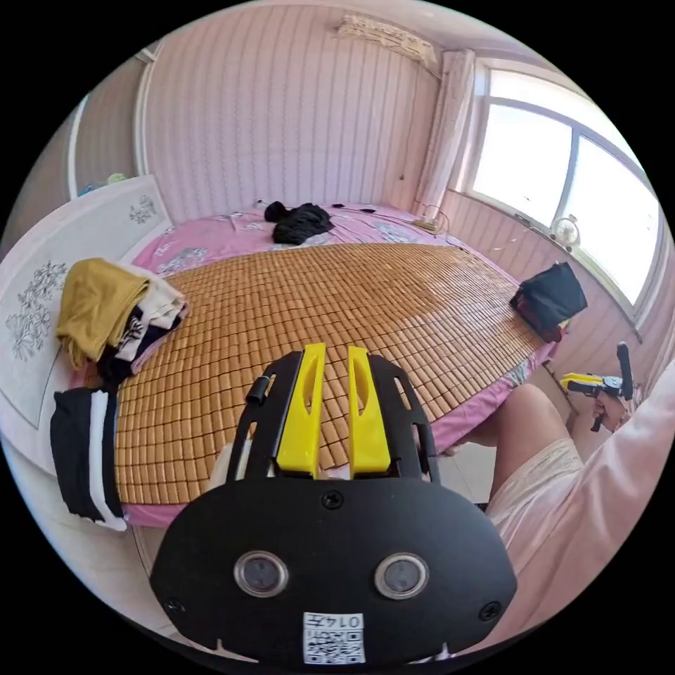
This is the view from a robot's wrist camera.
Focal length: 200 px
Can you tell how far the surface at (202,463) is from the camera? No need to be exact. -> About 31 centimeters.
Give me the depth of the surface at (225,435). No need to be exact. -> About 35 centimeters.
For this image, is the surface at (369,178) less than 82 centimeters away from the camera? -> No.
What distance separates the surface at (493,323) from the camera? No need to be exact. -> About 69 centimeters.
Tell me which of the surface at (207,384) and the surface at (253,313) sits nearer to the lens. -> The surface at (207,384).
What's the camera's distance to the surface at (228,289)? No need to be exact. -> About 68 centimeters.
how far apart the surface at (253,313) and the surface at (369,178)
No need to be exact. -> About 222 centimeters.
